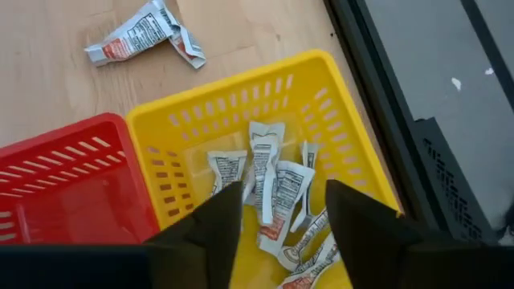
Estimate the white packet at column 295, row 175's position minus the fingertip point, component-wise along the camera axes x right, y down, z forward, in cm.
(1.4, 0.0, 5.9)
